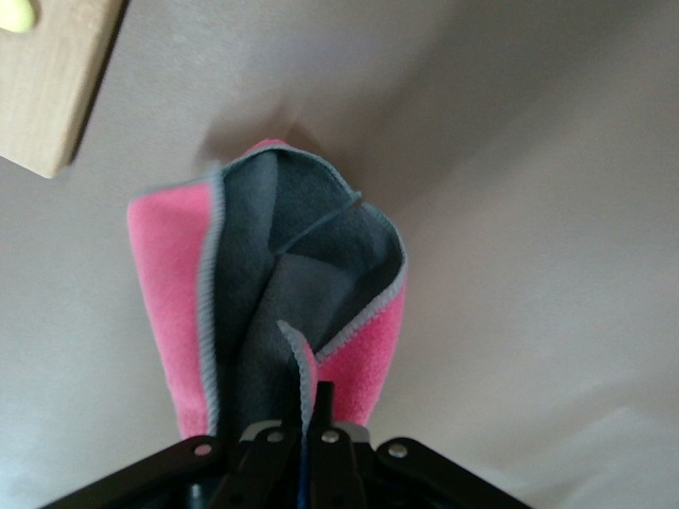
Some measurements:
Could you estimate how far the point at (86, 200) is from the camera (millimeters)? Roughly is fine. 274 millimetres
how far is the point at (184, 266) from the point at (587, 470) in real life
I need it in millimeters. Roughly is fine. 519 millimetres
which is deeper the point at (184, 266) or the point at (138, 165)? the point at (138, 165)
